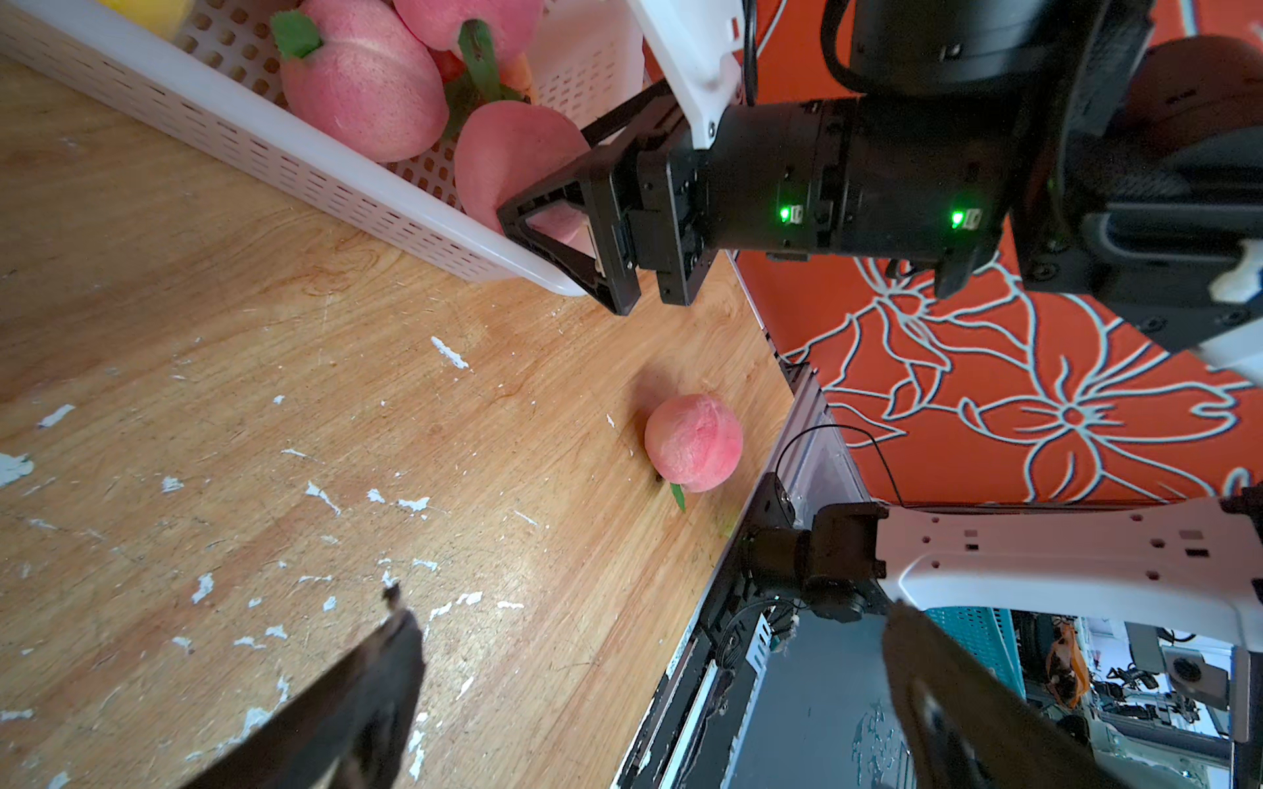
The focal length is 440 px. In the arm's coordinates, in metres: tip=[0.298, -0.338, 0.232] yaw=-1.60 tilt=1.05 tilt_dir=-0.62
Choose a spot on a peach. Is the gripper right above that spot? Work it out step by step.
Peach: at (694, 429)
Spot straight below the gripper: (368, 580)
Gap right in the image ≈ 0.198 m
Gap up in the image ≈ 0.099 m
Image right, in the arm's axes = (cos(yaw), sin(yaw)) = (cos(-1.60), sin(-1.60)) = (-0.029, -1.000)
Image up, in the arm's axes = (-sin(yaw), cos(yaw)) = (1.000, -0.029)
Move = gap right × image right + gap up × image up = 0.198 × (-0.029, -1.000) + 0.099 × (1.000, -0.029) = (0.093, -0.201) m
Goal = tip + move = (0.298, -0.338) + (0.093, -0.201) = (0.391, -0.539) m
Distance to move = √(0.093² + (-0.201)²) = 0.221 m
Lined up (within 0.02 m)? 0.221 ≥ 0.02, so no
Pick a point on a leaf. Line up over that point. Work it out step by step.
Leaf: at (296, 34)
Spot straight below the gripper: (368, 580)
Gap right in the image ≈ -0.087 m
Gap up in the image ≈ 0.220 m
Image right, in the arm's axes = (cos(yaw), sin(yaw)) = (cos(-1.60), sin(-1.60)) = (-0.029, -1.000)
Image up, in the arm's axes = (-sin(yaw), cos(yaw)) = (1.000, -0.029)
Move = gap right × image right + gap up × image up = -0.087 × (-0.029, -1.000) + 0.220 × (1.000, -0.029) = (0.223, 0.081) m
Goal = tip + move = (0.298, -0.338) + (0.223, 0.081) = (0.521, -0.257) m
Distance to move = √(0.223² + 0.081²) = 0.237 m
Lined up before moving (within 0.02 m)? 0.237 ≥ 0.02, so no
